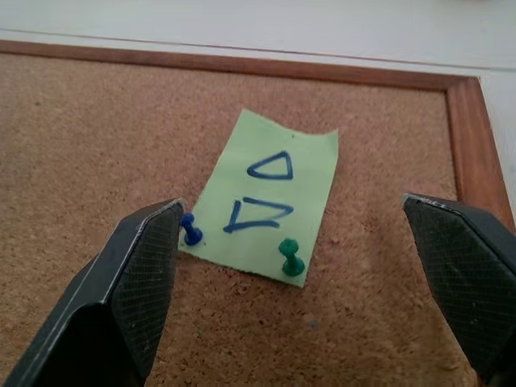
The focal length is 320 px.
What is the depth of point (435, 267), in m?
0.086
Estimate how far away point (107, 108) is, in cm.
19.2
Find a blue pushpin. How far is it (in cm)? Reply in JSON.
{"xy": [192, 230], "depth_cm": 12.0}
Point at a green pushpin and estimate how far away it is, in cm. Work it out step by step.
Position in the image: (290, 257)
Edge pixels: (284, 240), (296, 275)
Size in pixels = sqrt((296 - 284)^2 + (275 - 240)^2) = 37 px
Real size ≈ 1.3 cm
Depth = focal length * real size / size in pixels = 320 * 1.3 / 37 = 11.2 cm
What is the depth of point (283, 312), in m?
0.105
